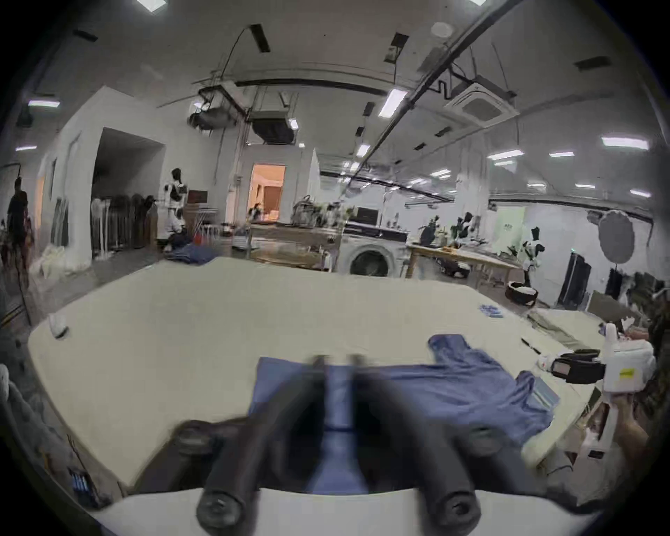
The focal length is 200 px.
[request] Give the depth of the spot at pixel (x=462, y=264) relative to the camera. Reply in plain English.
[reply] It's 4.24 m away.
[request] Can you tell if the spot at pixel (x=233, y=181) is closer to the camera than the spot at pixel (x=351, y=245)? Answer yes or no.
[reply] no
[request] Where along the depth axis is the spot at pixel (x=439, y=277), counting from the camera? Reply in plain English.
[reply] 4.27 m.
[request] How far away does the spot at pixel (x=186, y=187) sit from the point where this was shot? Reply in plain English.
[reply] Maybe 2.95 m.
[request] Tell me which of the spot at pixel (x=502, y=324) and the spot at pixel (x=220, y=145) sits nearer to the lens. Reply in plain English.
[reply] Looks like the spot at pixel (x=502, y=324).
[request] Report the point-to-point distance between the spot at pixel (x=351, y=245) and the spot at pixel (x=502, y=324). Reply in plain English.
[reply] That's roughly 1.29 m.
